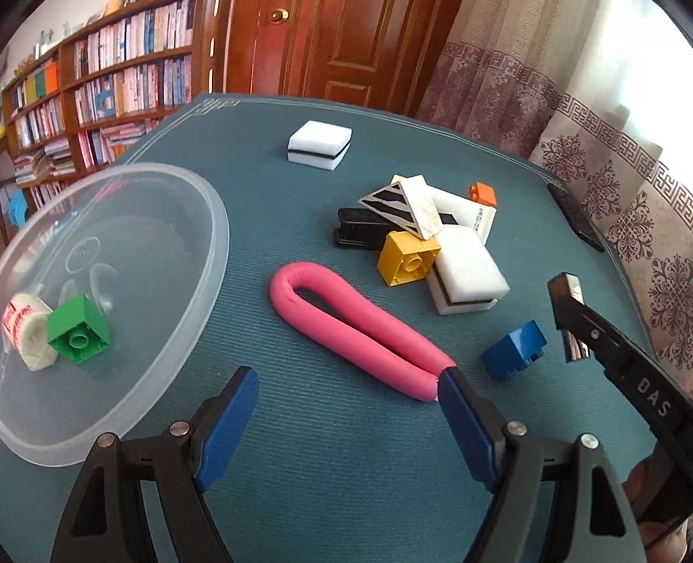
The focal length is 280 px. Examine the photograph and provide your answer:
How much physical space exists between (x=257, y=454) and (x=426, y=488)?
8.5 cm

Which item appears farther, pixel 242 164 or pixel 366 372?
pixel 242 164

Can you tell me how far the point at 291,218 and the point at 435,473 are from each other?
0.193 meters

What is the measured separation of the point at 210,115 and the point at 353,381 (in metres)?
0.415

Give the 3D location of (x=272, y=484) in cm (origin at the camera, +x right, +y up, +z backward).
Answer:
(-3.4, -9.1, -10.0)

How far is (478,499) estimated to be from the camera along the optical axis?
0.346 feet

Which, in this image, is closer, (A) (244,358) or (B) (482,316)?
(A) (244,358)

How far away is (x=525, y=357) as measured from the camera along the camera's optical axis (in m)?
0.133

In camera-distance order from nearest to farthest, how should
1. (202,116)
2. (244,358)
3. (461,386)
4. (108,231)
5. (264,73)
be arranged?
(461,386), (244,358), (108,231), (202,116), (264,73)

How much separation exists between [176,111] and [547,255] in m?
0.566

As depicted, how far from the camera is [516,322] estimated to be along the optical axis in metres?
0.187

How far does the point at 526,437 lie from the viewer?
60mm

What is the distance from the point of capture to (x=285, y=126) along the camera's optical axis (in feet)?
1.067

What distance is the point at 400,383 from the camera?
133 mm

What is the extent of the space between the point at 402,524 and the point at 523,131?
711 mm

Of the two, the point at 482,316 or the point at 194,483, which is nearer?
the point at 194,483

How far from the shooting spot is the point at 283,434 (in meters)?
0.117

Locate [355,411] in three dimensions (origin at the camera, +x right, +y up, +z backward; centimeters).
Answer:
(0.4, -6.4, -13.1)

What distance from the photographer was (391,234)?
0.171 m

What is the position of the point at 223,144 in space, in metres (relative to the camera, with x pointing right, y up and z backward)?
(-0.139, 0.158, -0.274)

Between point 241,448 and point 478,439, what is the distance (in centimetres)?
10.2

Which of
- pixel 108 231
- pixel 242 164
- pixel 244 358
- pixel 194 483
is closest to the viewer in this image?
pixel 194 483

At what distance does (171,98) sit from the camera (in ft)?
2.566
